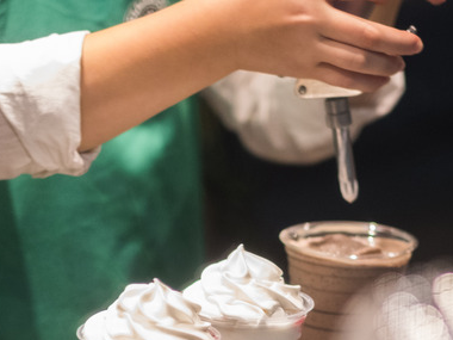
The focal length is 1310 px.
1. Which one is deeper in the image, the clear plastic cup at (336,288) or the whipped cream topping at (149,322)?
The clear plastic cup lies farther out.
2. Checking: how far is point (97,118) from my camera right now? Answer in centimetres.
I'd say 103.0 cm.
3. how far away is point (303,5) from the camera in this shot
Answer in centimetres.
Looks like 98.2 cm.
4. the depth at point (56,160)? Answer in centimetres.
I'd estimate 103.4 cm.
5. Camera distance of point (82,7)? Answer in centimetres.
That's 120.2 cm.
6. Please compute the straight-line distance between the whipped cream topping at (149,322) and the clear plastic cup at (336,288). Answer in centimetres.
Roughly 18.8 cm in a straight line.
